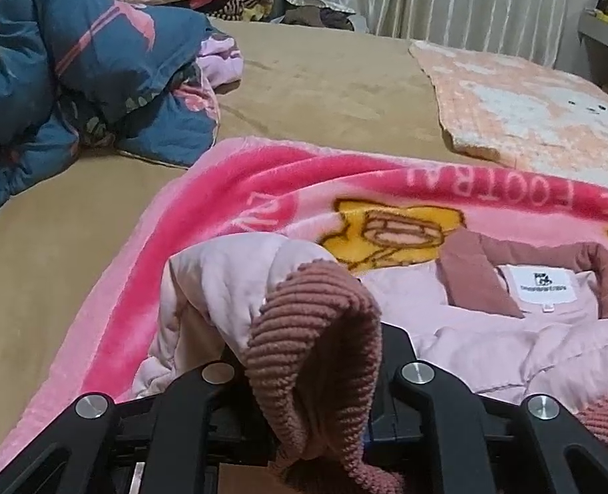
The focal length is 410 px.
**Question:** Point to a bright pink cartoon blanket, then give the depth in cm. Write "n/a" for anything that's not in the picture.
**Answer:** <248, 198>, 48 cm

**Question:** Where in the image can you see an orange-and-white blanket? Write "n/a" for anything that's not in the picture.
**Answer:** <534, 114>

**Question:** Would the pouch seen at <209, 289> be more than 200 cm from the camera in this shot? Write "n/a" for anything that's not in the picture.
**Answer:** n/a

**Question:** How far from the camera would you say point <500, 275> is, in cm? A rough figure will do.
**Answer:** 39 cm

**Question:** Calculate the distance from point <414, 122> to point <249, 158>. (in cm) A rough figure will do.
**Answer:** 38 cm

